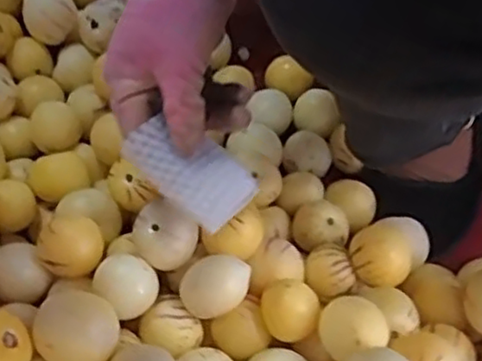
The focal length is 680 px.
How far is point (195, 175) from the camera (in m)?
0.42
